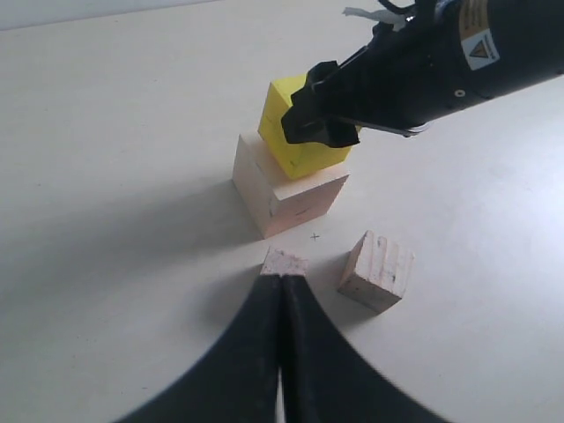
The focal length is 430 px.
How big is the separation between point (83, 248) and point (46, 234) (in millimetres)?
36

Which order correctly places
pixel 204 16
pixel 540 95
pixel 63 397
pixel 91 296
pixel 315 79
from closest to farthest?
pixel 315 79 → pixel 63 397 → pixel 91 296 → pixel 204 16 → pixel 540 95

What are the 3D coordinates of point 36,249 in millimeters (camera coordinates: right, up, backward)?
(-220, -53, -396)

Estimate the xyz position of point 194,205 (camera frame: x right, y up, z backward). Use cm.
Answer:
(-8.9, -1.5, -44.9)

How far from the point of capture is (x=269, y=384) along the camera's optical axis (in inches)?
2.70

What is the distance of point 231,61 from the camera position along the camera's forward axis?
569 mm

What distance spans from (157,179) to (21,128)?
0.495 feet

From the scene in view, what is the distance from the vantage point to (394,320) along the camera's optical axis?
16.75 inches

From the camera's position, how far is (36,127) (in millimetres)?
462

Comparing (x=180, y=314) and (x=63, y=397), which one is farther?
(x=180, y=314)

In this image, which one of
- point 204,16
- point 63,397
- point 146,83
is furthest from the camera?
point 204,16

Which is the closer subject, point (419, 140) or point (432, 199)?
point (432, 199)

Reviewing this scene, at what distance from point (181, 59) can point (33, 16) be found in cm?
18.1

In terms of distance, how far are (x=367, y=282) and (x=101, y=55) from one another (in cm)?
40.9

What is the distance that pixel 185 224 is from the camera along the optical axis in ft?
1.432

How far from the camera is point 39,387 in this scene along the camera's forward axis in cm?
34.2

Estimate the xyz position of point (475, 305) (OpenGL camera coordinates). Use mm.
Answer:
(201, -117, -450)

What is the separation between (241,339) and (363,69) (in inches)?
8.63

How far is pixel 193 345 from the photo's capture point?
1.243ft

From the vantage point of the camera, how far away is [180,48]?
562mm

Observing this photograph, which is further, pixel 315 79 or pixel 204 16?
pixel 204 16

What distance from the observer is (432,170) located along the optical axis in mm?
536

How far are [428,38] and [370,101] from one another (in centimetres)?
5.2
